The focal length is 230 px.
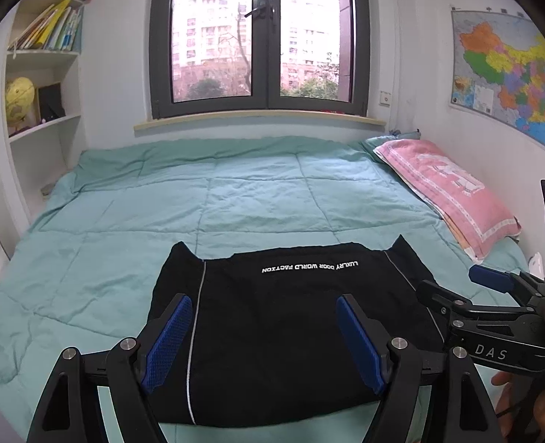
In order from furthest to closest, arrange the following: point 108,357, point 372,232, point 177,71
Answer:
point 177,71 → point 372,232 → point 108,357

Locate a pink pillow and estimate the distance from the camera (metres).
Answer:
(452,193), 0.655 metres

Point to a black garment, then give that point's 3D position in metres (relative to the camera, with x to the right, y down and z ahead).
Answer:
(289, 322), at (0.025, 0.141, 0.298)

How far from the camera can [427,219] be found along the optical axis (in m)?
0.68

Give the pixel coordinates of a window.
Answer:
(260,45)

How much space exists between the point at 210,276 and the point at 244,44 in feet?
3.88

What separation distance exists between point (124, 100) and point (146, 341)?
1247 millimetres

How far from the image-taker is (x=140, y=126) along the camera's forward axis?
0.94m

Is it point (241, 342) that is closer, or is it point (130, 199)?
point (241, 342)

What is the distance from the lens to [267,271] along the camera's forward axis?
37.3 centimetres

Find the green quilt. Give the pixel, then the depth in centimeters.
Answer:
(197, 204), 71.5 centimeters

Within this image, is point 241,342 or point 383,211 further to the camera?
point 383,211

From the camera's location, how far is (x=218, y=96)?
109.0 cm

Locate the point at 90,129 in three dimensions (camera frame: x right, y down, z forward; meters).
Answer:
(-0.982, -0.521, 0.876)

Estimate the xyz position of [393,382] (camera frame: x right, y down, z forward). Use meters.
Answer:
(0.041, 0.053, 0.054)

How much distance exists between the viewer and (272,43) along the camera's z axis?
0.95m

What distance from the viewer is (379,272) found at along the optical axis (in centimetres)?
39.4

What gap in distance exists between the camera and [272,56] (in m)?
0.99

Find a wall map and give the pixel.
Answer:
(511, 67)

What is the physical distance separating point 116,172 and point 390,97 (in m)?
1.50

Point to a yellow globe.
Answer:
[19,100]

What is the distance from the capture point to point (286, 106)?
3.762ft

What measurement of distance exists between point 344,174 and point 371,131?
456 mm
